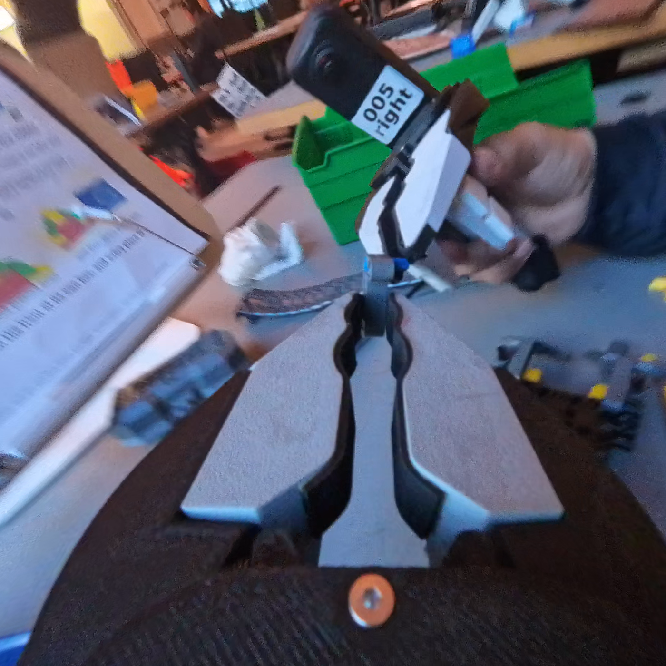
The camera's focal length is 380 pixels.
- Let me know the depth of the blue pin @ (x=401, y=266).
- Roughly 13.7 cm.
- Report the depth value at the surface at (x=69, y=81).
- About 166.5 cm.
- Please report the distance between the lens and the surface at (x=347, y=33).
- Estimated at 21.0 cm.
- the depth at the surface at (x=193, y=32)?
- The surface at (x=193, y=32) sits about 334.4 cm away.
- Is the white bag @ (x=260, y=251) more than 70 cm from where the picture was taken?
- No
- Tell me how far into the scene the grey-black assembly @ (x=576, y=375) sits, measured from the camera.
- Close to 21.9 cm.
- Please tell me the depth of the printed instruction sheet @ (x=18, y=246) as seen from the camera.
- Depth: 29.2 cm.
